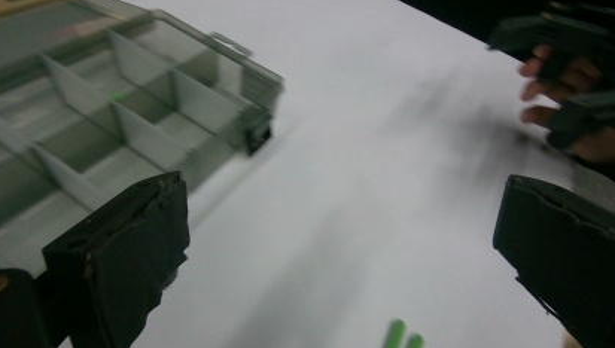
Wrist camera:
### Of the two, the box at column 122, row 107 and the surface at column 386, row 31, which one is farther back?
The surface at column 386, row 31

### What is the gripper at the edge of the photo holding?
Nothing

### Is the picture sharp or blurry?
The picture is rather blurry, especially around the objects farther from the camera.

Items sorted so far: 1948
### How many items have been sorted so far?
1948 items

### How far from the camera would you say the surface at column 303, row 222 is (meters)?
0.225 metres

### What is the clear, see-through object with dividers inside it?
It is a plastic organizer box split into small compartments.

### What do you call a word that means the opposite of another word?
An antonym

